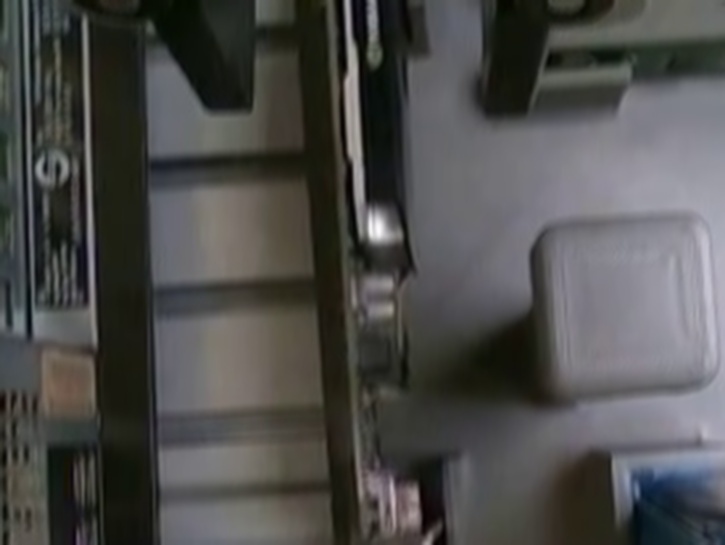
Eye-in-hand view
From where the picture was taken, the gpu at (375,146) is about 24.0 centimetres away.
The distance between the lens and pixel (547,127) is 31.2 centimetres.
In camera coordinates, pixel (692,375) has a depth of 16.4 centimetres.
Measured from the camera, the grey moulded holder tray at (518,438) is 30.2 centimetres away.
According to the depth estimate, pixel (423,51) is 31.5 centimetres from the camera.
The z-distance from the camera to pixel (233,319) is 32.0 centimetres.
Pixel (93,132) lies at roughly 31.3 centimetres from the camera.
